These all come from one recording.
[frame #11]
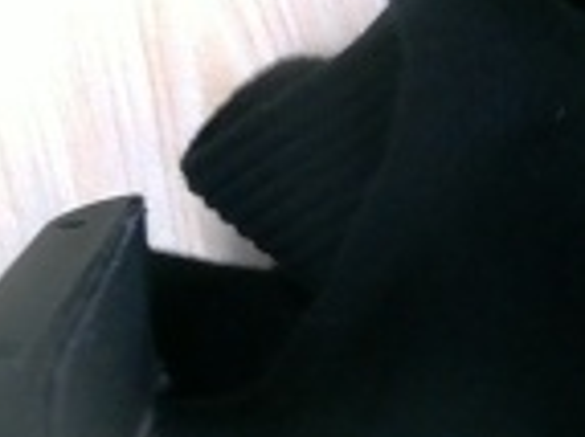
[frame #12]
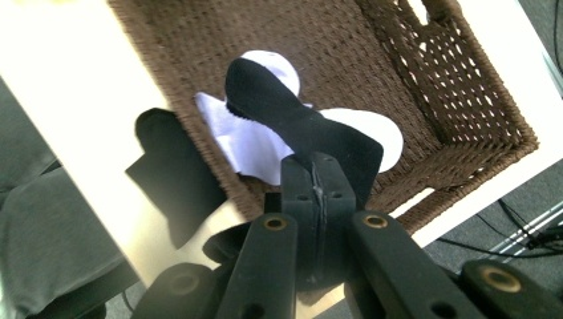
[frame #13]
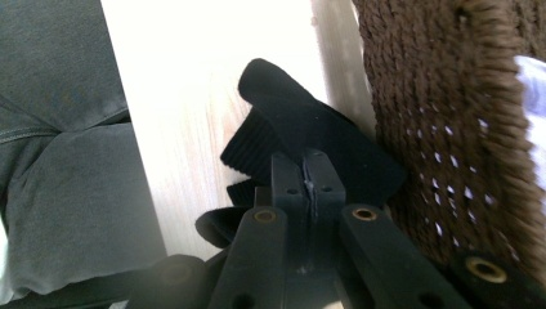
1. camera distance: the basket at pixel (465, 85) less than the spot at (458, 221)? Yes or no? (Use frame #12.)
Yes
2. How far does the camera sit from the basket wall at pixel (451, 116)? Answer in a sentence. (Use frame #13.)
From the lens, the basket wall at pixel (451, 116) is about 0.114 m away.
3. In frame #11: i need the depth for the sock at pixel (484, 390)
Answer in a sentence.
Relative to the camera, the sock at pixel (484, 390) sits at a depth of 0.152 m.
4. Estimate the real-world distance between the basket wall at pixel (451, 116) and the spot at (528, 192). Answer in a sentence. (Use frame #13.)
The straight-line distance between the basket wall at pixel (451, 116) and the spot at (528, 192) is 0.040 m.
